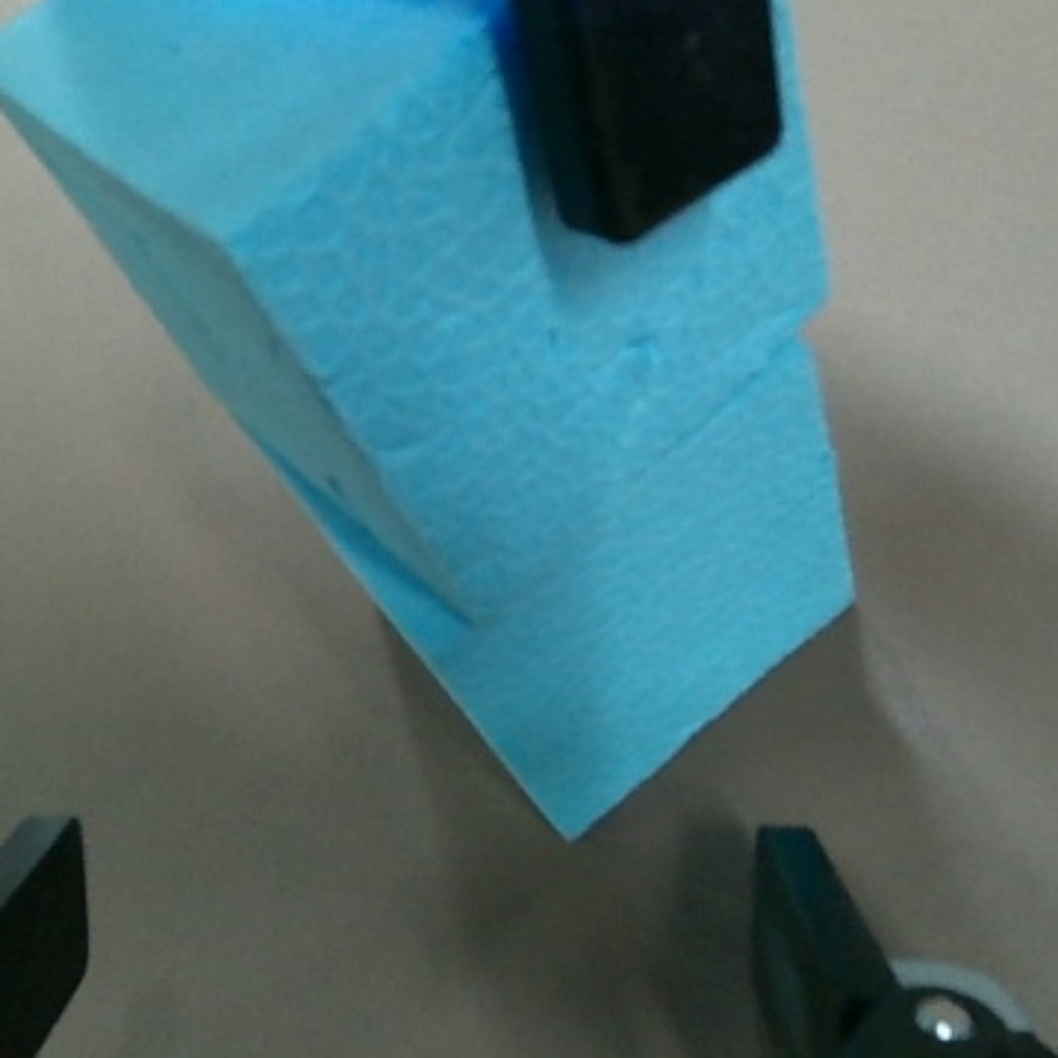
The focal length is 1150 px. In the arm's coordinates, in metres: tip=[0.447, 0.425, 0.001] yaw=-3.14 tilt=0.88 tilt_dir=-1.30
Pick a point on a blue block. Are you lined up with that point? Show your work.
Blue block: at (266, 104)
Where the gripper would land, going straight down: (455, 875)
Offset right in the image ≈ 0.025 m (measured in the arm's xy plane; from this camera angle, the point appears left of the landing spot)
Offset up in the image ≈ 0.020 m
Image right, in the arm's axes = (cos(yaw), sin(yaw)) = (cos(-3.14), sin(-3.14)) = (-1.000, -0.002)
Image up, in the arm's axes = (-sin(yaw), cos(yaw)) = (0.002, -1.000)
Move = offset right × image right + offset up × image up = 0.025 × (-1.000, -0.002) + 0.020 × (0.002, -1.000) = (-0.025, -0.020) m
New position = tip + move = (0.447, 0.425) + (-0.025, -0.020) = (0.422, 0.405) m
Distance to move = √((-0.025)² + (-0.020)²) = 0.032 m
Lined up (within 0.02 m)? 0.032 ≥ 0.02, so no
